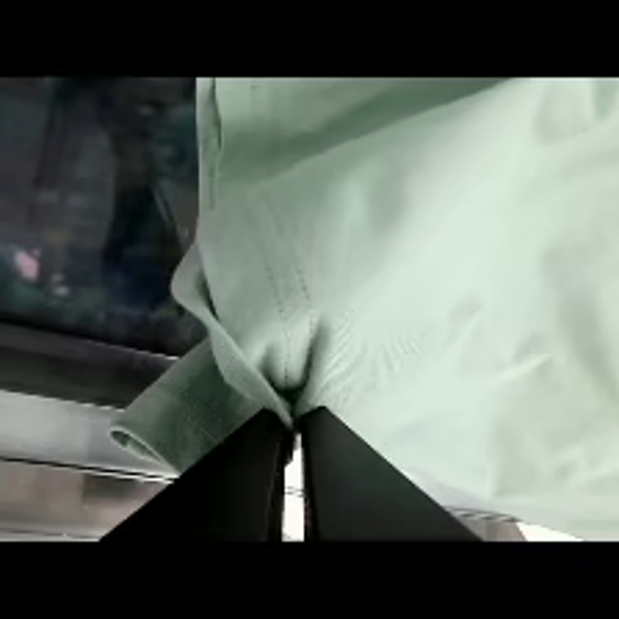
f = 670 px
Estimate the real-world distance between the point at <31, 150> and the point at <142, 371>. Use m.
My estimate is 0.114 meters.

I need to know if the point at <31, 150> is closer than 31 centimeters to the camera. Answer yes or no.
yes

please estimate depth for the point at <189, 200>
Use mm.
I'd say 268 millimeters.

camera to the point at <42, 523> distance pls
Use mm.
About 354 millimeters.

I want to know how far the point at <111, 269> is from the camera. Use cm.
Approximately 28.2 centimeters.

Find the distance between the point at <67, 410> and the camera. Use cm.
Depth: 32.3 centimeters.

